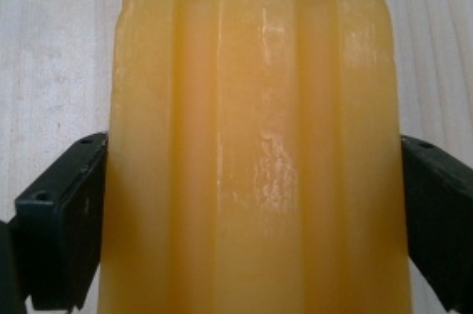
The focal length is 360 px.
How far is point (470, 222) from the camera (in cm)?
6.4
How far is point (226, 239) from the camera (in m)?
0.07
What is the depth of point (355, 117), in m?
0.08
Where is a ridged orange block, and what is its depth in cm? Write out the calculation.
Pixel: (254, 231)
Edge pixels: (109, 155), (400, 155)
Size in pixels = 400 − 109 = 291 px
True size ≈ 6.4 cm
Distance from the camera = focal length × true size / size in pixels = 360 × 6.4 / 291 = 7.9 cm
